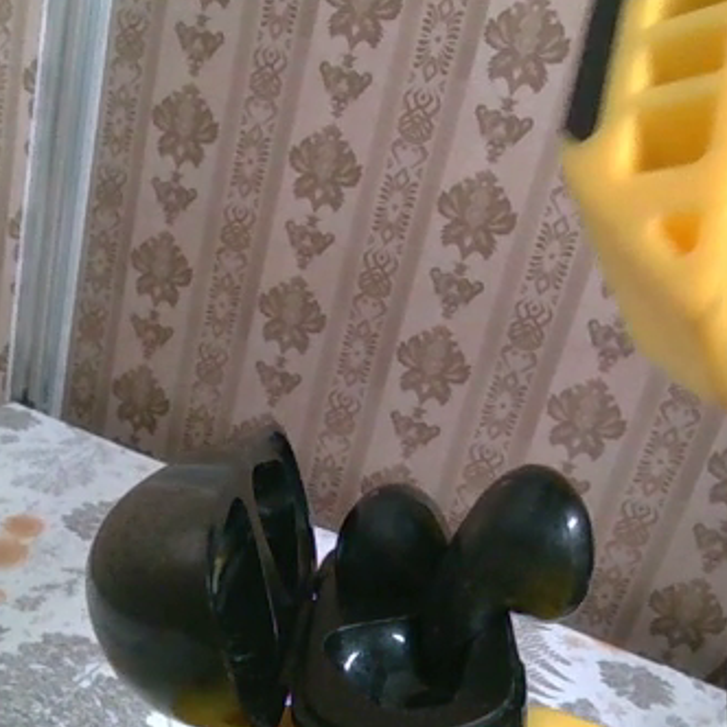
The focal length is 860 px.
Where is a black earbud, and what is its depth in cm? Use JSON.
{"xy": [522, 548], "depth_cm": 7.9}
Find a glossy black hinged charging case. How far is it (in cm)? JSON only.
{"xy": [220, 618], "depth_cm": 6.5}
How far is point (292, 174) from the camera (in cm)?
75.0
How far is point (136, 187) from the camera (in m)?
0.80
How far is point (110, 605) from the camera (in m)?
0.07
